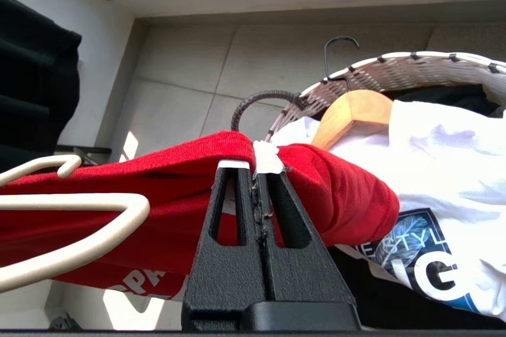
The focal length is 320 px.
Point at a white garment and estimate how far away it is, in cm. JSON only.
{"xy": [452, 156], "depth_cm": 33.2}
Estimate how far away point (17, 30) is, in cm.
54.9
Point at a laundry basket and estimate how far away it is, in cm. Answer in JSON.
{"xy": [400, 70], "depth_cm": 41.5}
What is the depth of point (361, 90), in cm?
46.2
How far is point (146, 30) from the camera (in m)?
1.561
